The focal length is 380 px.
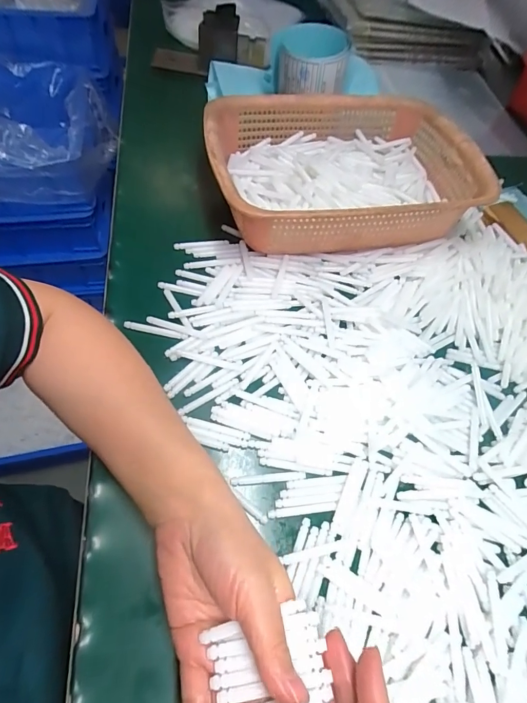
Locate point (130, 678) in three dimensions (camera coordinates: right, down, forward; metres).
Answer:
(-0.081, 0.200, 0.235)

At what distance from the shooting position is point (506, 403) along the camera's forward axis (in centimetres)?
36.1

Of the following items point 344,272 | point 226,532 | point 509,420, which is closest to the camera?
point 226,532

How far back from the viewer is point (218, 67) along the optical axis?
55.1 cm

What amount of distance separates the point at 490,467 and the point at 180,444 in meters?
0.26

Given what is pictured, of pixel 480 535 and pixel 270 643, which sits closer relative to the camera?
pixel 270 643

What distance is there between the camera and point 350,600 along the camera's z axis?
0.26 metres

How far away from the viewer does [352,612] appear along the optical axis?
0.26 m

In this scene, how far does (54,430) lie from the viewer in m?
0.94

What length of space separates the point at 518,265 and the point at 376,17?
475 millimetres

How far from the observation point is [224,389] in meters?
0.34

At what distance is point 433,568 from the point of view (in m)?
0.28

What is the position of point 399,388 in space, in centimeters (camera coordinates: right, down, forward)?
(12.0, 3.3, 33.8)

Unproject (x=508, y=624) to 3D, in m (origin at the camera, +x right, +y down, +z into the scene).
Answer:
(0.170, 0.190, 0.265)

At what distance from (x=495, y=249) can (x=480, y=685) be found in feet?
1.30

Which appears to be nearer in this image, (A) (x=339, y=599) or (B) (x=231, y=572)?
(B) (x=231, y=572)

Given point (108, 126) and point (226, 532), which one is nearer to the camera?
point (226, 532)

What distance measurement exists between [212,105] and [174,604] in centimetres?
46.9

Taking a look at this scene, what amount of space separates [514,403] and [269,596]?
295 mm

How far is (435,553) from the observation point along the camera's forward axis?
28.4 centimetres

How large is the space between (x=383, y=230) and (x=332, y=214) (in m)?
0.07

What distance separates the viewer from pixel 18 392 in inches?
38.72

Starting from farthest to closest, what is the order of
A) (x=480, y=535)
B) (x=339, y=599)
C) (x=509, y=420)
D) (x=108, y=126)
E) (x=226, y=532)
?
(x=108, y=126)
(x=509, y=420)
(x=480, y=535)
(x=339, y=599)
(x=226, y=532)
